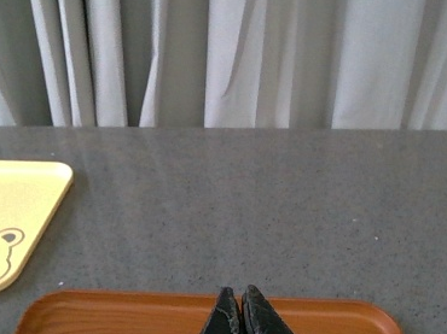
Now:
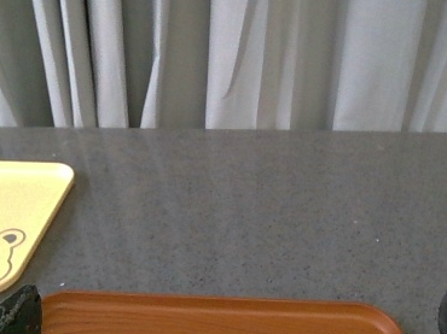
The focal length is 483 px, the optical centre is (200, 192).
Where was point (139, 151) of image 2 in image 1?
[138, 150]
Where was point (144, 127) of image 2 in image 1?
[143, 126]
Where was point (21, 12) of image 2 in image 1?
[19, 11]
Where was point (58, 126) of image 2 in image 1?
[57, 125]
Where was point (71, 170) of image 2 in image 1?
[70, 169]
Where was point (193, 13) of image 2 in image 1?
[192, 12]
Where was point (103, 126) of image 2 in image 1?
[102, 125]
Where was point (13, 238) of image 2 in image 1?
[12, 237]
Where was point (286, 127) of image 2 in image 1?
[285, 125]
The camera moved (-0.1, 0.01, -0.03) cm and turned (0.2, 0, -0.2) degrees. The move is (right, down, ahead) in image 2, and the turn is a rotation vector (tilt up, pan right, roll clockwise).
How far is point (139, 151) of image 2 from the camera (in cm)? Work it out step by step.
Match in image 1: (138, 150)
Lens distortion: small
With the camera's turn undone = (138, 150) rotated by (-0.2, 0, 0.2) degrees = (138, 151)
Parallax in x = 138 - 139 = -1 px, too small to triangulate
Estimated depth ~ 65.1 cm
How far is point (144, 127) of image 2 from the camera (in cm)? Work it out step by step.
Match in image 1: (143, 126)
Lens distortion: small
With the camera's turn undone = (143, 126) rotated by (-0.2, 0, 0.2) degrees = (143, 128)
Parallax in x = 143 - 144 = -1 px, too small to triangulate
Estimated depth ~ 70.8 cm
